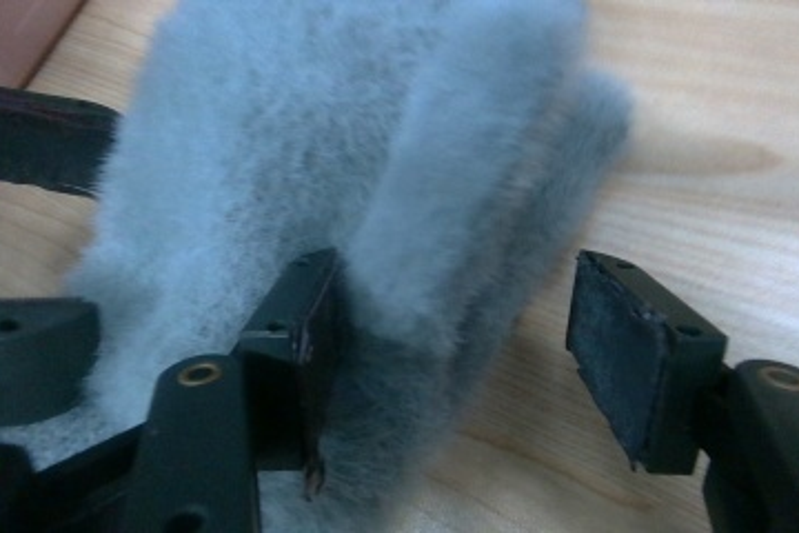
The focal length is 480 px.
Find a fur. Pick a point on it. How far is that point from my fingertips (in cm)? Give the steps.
Where the fingertips would meet: pixel (448, 294), depth: about 11.2 cm
Fur: pixel (391, 129), depth: about 9.1 cm
Forward = object depth - fingertip depth = 9.1 - 11.2 = -2.1 cm
Right of the fingertips: about -1.2 cm
Down from the fingertips: about -3.2 cm
Distance = sqrt(forward^2 + right^2 + down^2) = sqrt((-2.1)^2 + (-1.2)^2 + (-3.2)^2) = 4.0 cm
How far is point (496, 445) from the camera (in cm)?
12.3
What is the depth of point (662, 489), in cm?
11.0
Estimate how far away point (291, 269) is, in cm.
8.8
